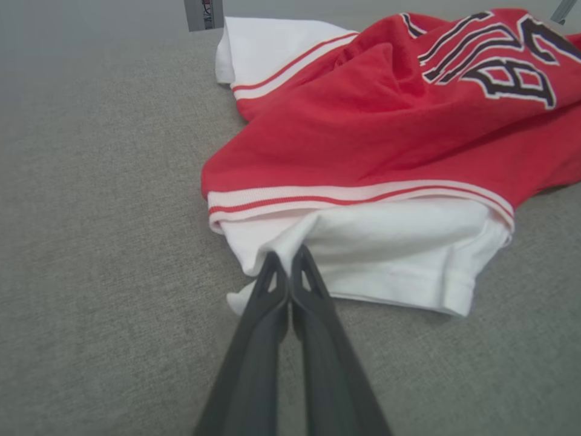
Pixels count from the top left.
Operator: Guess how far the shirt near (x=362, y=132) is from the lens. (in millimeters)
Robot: 149 mm
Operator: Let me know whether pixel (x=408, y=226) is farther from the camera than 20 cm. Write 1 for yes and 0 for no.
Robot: 0
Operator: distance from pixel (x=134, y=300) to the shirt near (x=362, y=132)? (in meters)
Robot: 0.14 m
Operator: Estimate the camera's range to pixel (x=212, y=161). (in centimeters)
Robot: 15 cm
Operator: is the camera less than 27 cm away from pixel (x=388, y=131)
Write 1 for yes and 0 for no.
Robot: 1
